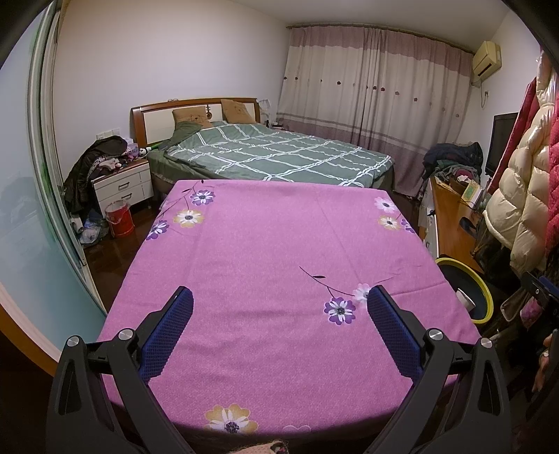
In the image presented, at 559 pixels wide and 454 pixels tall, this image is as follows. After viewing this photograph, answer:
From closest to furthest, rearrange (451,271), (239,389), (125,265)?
(239,389)
(451,271)
(125,265)

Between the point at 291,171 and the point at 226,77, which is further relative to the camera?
the point at 226,77

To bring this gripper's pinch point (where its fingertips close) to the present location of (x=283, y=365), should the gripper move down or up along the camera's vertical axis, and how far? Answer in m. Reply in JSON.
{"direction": "down", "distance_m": 0.119}

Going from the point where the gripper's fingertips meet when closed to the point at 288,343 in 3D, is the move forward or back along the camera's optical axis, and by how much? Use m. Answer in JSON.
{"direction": "forward", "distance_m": 0.104}

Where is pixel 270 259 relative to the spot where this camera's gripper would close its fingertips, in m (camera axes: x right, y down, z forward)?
(-0.011, 0.015, 0.229)

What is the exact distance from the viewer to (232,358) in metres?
0.212

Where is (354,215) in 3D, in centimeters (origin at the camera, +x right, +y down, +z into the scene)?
(19.0, -3.5, 50.6)

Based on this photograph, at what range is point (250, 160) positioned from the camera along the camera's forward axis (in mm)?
1404

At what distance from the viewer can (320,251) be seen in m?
0.387

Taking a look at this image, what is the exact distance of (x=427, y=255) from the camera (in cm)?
39.4

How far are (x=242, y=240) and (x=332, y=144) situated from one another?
214.1 cm

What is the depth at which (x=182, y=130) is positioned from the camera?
180.9 cm

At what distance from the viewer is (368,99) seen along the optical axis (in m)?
2.461

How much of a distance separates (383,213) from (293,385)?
0.478m

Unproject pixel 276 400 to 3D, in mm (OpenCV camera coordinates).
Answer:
(-1, 178, 173)

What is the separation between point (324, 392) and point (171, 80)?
8.851 ft

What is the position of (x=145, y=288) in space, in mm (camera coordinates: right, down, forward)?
(-202, 90, 276)

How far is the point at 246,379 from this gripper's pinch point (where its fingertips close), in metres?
0.145

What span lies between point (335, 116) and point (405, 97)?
3.721ft

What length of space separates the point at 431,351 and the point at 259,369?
201mm

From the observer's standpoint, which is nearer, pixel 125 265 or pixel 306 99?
pixel 125 265

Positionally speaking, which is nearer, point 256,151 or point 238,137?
point 256,151

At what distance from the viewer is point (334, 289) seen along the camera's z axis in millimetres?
312

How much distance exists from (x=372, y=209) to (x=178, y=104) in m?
2.370

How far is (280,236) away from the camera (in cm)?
41.7

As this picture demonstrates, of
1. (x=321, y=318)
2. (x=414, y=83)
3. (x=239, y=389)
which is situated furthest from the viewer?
(x=414, y=83)

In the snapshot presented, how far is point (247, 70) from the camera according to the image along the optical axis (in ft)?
8.019
